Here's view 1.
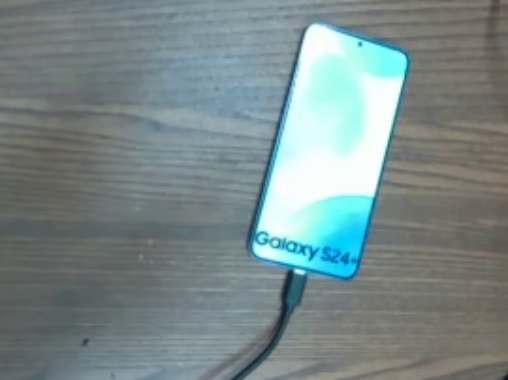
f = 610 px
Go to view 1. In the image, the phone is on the right.
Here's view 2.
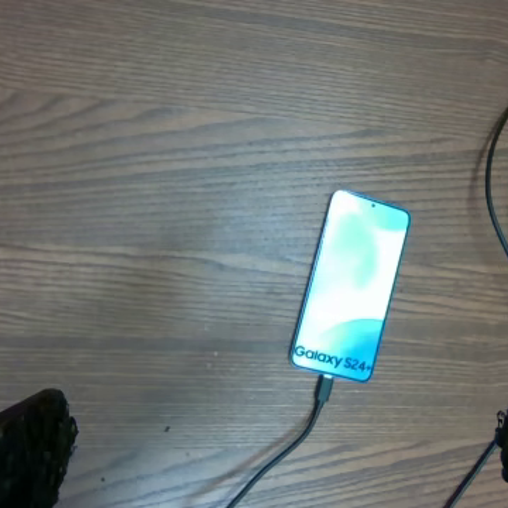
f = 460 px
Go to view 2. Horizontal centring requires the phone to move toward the left.
